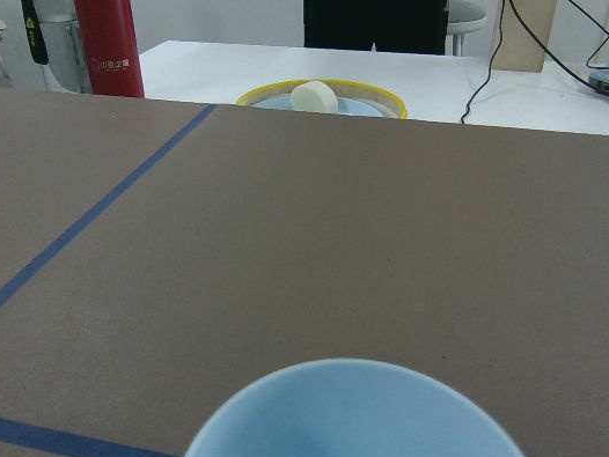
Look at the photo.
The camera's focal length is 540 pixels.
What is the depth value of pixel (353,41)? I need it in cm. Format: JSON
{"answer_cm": 151.3}
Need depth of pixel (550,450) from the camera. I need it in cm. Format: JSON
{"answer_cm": 21.8}
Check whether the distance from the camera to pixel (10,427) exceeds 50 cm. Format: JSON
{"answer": false}
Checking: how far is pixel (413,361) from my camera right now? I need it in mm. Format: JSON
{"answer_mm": 259}
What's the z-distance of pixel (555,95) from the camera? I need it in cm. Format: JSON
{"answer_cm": 90.8}
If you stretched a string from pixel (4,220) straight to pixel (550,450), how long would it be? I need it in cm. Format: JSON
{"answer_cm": 35.7}
